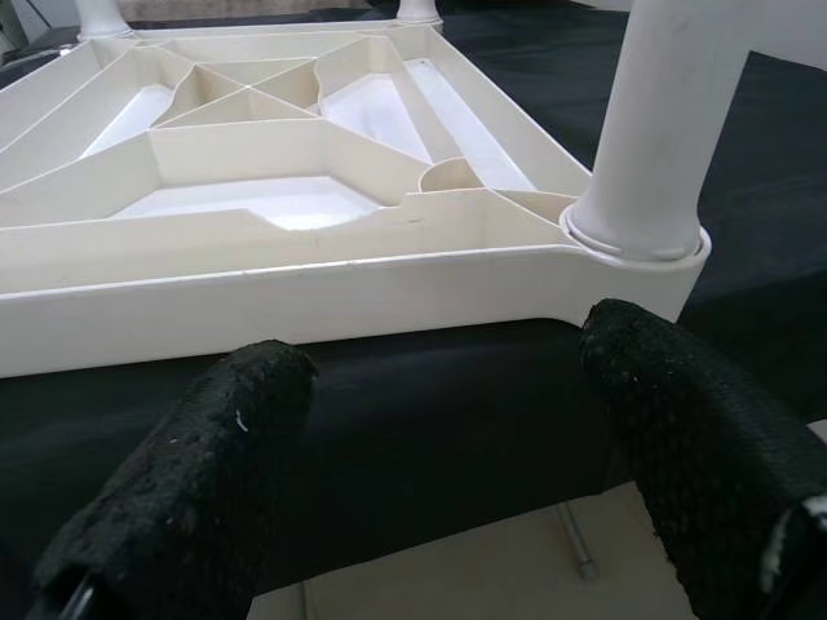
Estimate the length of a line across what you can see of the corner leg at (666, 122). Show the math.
Real span: about 3.3 cm
Edge pixels: (608, 108), (719, 136)
Span in the image = sqrt((719 - 608)^2 + (136 - 108)^2) = 114 px
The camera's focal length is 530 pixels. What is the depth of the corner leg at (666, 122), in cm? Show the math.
Depth = focal length * real span / span in the image = 530 * 3.3 / 114 = 15.3 cm
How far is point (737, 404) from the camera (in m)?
0.065
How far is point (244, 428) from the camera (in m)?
0.071
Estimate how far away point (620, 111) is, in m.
0.157
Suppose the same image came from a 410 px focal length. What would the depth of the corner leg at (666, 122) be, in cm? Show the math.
Depth = focal length * real span / span in the image = 410 * 3.3 / 114 = 11.9 cm
